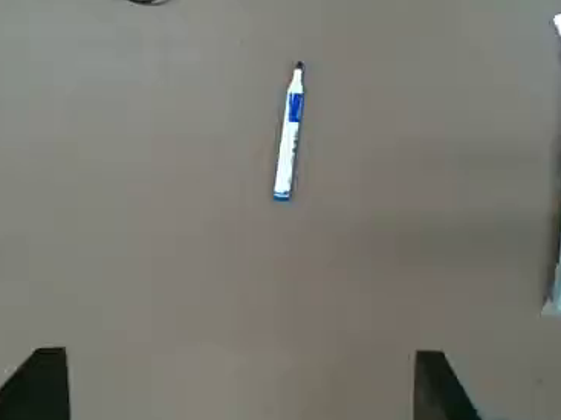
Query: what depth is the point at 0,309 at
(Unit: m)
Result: The estimated depth of the point at 0,309 from the camera is 0.635 meters.
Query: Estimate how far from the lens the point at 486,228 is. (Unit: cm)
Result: In this image, the depth of the point at 486,228 is roughly 60.2 centimeters.
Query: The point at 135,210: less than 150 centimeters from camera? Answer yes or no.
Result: yes
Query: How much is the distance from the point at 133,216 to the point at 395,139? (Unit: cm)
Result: The point at 133,216 and the point at 395,139 are 27.6 centimeters apart.
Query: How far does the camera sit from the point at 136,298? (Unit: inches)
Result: The range from the camera to the point at 136,298 is 24.7 inches.
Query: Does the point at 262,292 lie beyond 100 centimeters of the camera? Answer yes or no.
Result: no
